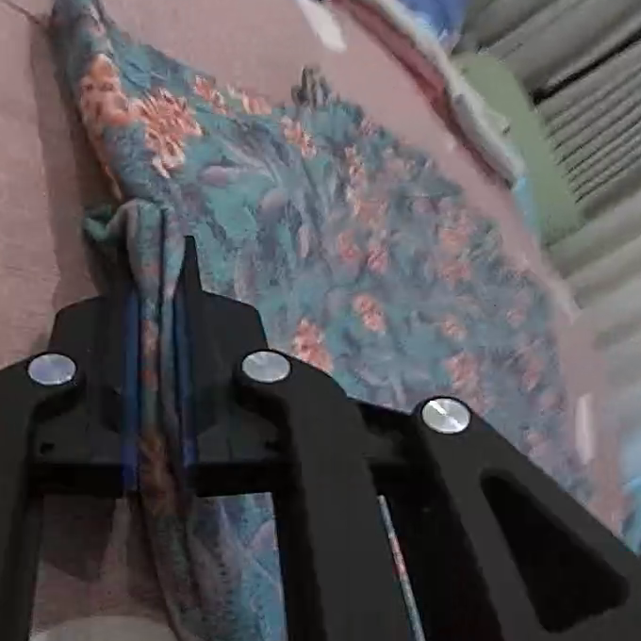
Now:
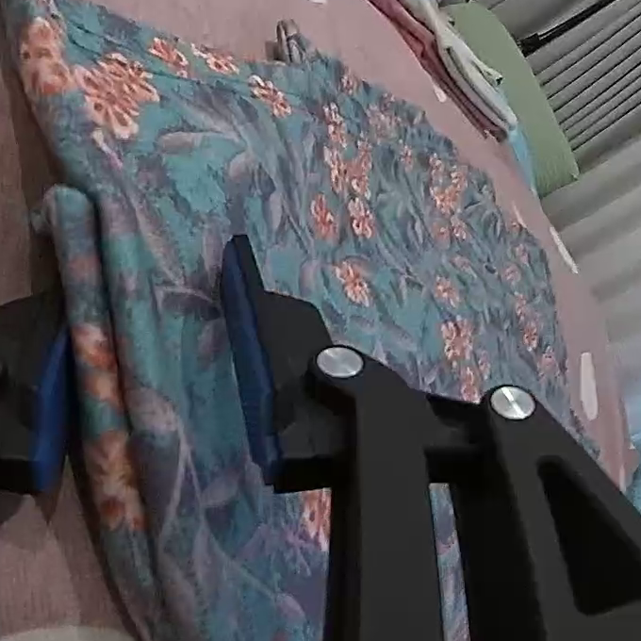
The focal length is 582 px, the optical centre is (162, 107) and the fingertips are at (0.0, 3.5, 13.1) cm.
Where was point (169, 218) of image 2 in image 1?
[205, 243]
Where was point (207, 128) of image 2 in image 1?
[244, 164]
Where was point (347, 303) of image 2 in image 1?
[365, 331]
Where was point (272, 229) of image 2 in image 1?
[301, 259]
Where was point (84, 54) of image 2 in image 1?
[136, 88]
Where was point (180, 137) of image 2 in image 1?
[219, 170]
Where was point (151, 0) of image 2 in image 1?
[190, 41]
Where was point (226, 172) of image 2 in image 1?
[260, 204]
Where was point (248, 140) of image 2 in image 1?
[279, 177]
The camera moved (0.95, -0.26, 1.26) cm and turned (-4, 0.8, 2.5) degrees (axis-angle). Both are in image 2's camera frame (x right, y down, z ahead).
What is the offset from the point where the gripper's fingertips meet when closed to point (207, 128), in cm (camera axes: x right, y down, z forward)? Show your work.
Match in image 1: (244, 164)
Lens distortion: small
With the camera's turn undone = (244, 164) rotated by (4, -0.8, -2.5) degrees = (237, 120)
Shift in x = 237 - 207 = 30 px
Pixels from centre = 237 - 162 = 75 px
Depth = (focal length * move right - pixels from centre * move ahead) / shift = (582 * 0.95 - 75 * 1.26) / 30 = (552.9 - 94.5) / 30 = 458.4 / 30 = 15.3 cm
Right of the camera = (x - centre x) * depth / focal length = (207 - 162) * 15.3 / 582 = 1.2 cm
Down from the camera = (y - centre y) * depth / focal length = (128 - 107) * 15.3 / 582 = 0.6 cm
Offset = (right, down, depth) - fingertips = (1.2, 0.6, 15.3) - (0.0, 3.5, 13.1) = (1.2, -2.9, 2.2) cm
Between the fingers? no
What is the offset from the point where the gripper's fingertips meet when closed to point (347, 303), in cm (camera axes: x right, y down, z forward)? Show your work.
Match in image 1: (365, 331)
Lens distortion: too large to triangulate
Depth by eye: about 16.5 cm
Right of the camera: about 5.7 cm
Down from the camera: about 6.0 cm
Offset = (right, down, depth) - fingertips = (5.7, 6.0, 16.5) - (0.0, 3.5, 13.1) = (5.7, 2.5, 3.4) cm
Between the fingers? no
